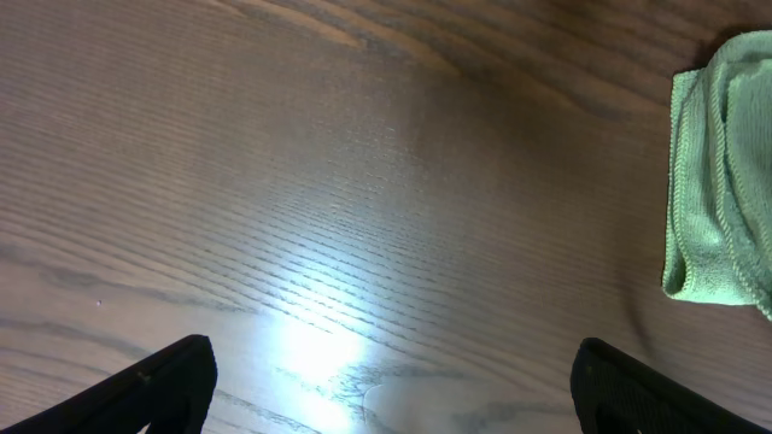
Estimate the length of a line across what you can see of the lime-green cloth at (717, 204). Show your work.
Actual span ≈ 14.6 cm
Edge pixels: (717, 52), (717, 303)
Apparent span = 303 - 52 = 251 px
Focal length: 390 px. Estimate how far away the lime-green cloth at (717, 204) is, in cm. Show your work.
Depth = focal length × actual span / apparent span = 390 × 14.6 / 251 = 22.7 cm
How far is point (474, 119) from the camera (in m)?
0.236
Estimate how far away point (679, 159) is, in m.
0.229
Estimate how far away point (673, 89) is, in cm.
22.7
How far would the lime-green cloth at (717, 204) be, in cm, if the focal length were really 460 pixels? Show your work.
Depth = focal length × actual span / apparent span = 460 × 14.6 / 251 = 26.8 cm
